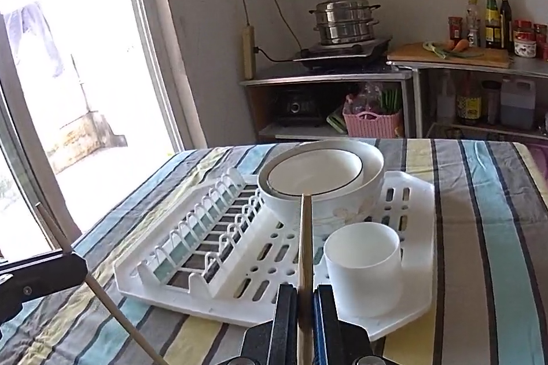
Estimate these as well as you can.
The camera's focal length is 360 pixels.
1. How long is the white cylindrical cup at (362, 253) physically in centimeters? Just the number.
8.7
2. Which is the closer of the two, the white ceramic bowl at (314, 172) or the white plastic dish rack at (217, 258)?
white plastic dish rack
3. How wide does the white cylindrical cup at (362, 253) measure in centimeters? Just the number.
6.2
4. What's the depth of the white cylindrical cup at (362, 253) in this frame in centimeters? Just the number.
31.9
